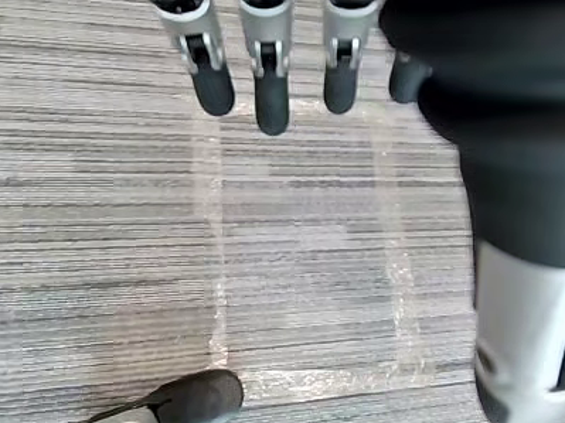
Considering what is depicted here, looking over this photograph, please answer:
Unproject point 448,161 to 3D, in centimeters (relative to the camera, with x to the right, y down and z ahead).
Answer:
(27.2, -8.1, 68.1)

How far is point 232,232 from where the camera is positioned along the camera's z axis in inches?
22.93

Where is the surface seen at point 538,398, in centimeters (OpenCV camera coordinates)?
(3.7, 2.7, 6.1)

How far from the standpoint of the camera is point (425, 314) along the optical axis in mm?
605

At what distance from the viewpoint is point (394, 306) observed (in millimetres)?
600

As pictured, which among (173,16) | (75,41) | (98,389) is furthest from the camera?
(75,41)

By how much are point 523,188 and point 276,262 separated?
1.806 feet

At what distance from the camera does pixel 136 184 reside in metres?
0.575

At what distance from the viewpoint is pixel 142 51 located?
621mm

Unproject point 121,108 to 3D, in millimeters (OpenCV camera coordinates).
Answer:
(-217, -141, 596)

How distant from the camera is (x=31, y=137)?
565mm

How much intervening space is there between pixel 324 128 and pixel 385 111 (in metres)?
0.112

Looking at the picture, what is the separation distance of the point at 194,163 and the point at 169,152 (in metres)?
0.037

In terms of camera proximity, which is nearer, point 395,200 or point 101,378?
point 101,378

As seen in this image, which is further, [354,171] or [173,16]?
[354,171]

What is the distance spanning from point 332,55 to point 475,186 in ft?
0.383

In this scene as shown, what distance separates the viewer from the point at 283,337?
1.844ft

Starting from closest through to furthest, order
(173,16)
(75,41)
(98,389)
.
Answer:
(173,16)
(98,389)
(75,41)

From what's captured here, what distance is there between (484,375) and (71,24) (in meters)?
0.694

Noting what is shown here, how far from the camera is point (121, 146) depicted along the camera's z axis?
1.913ft

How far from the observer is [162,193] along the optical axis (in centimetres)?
57.8

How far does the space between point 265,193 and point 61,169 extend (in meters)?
0.261

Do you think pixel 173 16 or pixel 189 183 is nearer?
pixel 173 16
